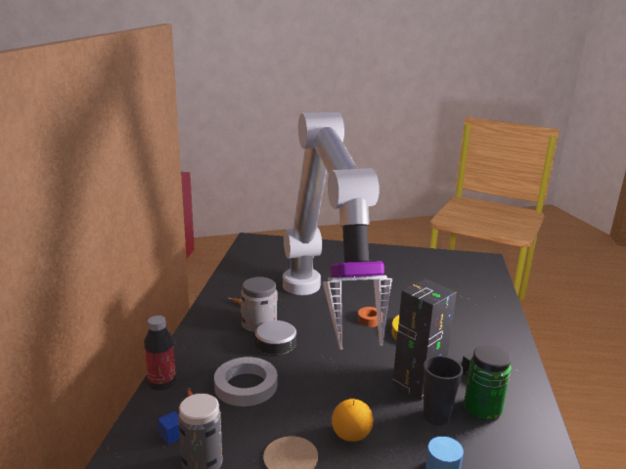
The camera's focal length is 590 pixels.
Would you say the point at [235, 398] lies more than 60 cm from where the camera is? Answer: Yep.
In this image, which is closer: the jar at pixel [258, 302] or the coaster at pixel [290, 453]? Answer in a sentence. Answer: Checking the jar at pixel [258, 302] against the coaster at pixel [290, 453], the one with less depth is the coaster.
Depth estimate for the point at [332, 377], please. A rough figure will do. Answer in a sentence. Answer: The point at [332, 377] has a depth from the camera of 114 cm.
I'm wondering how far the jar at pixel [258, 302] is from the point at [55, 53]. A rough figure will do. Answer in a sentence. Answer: The real-world distance between the point at [55, 53] and the jar at pixel [258, 302] is approximately 60 cm.
